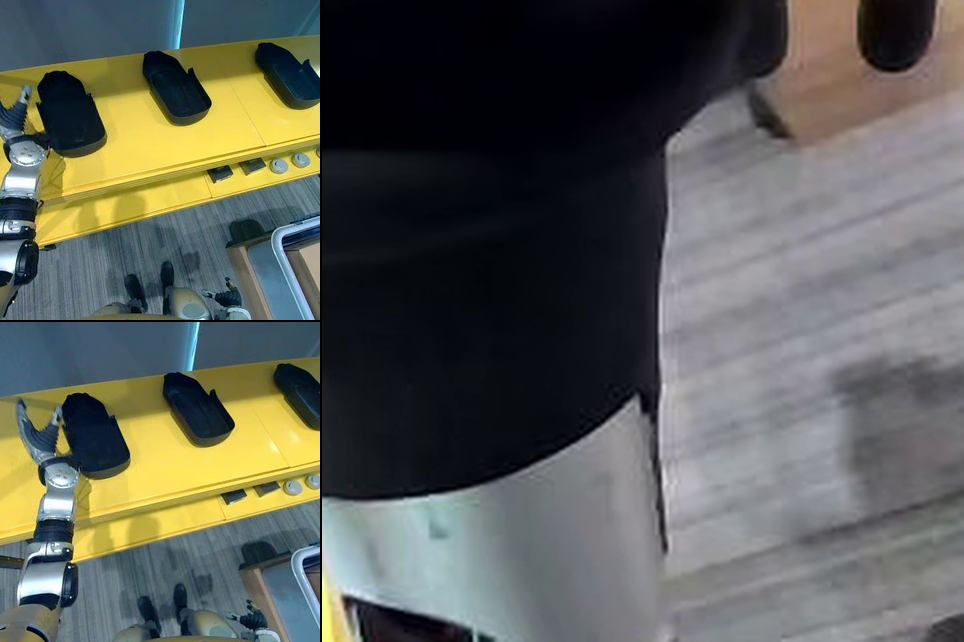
Point (704, 275): how much farther than point (528, 439), in centimeters? Answer in JSON.
=> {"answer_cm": 58.6}
Point (767, 448): how much farther than point (377, 215), in centimeters? Answer in JSON.
=> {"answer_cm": 56.1}
Point (672, 454): how much farther than point (361, 218), in centimeters? Answer in JSON.
=> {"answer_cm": 59.0}
depth from camera for point (735, 492)
Measure in centimeters. Answer in JSON.
=> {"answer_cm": 62.5}
Between point (767, 448) and point (672, 454), what's the distance, in centimeters? Answer in JSON.
=> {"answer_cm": 6.7}
How far are point (528, 439) and point (361, 218) from each other, in centimeters? Answer in JSON.
=> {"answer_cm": 2.4}
